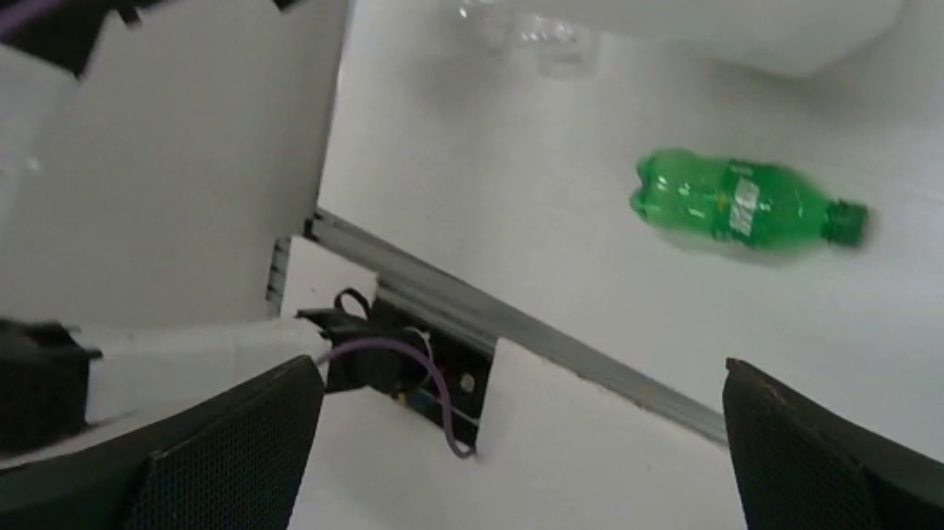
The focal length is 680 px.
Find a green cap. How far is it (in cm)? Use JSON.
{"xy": [847, 219], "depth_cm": 44.7}
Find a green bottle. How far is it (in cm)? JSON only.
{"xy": [762, 206], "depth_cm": 45.4}
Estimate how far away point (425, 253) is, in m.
0.749
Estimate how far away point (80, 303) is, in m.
0.774
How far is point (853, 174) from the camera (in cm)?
46.7
